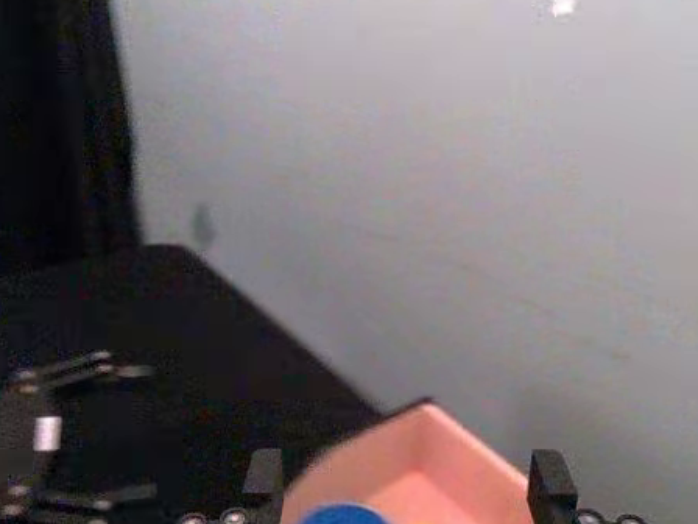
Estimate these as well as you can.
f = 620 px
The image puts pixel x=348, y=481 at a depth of 35.2 centimetres.
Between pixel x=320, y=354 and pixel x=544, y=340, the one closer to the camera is pixel x=544, y=340.
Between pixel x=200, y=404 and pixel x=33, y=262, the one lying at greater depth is pixel x=33, y=262.
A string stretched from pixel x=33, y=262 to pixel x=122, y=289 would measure 25.0 centimetres.
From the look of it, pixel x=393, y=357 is 54.6 centimetres from the camera.
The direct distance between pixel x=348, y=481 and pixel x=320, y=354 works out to 29.9 centimetres.
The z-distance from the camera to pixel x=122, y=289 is 75.2 centimetres.
